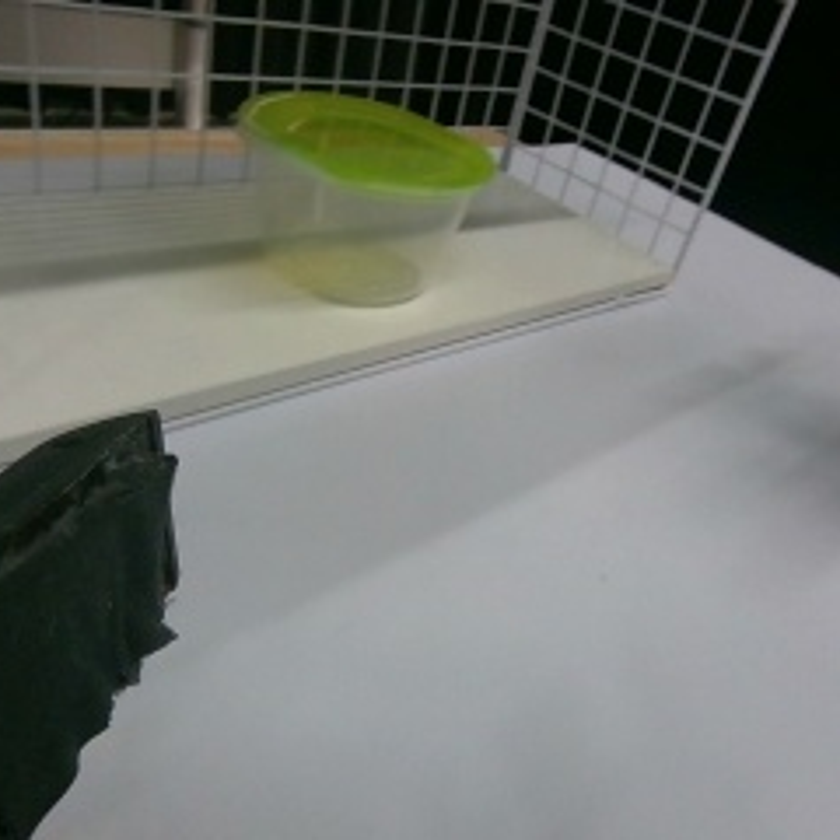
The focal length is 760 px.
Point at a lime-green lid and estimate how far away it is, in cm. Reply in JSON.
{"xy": [376, 148], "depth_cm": 32.2}
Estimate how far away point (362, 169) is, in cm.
28.6
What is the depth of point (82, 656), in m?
0.07
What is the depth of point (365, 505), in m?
0.25
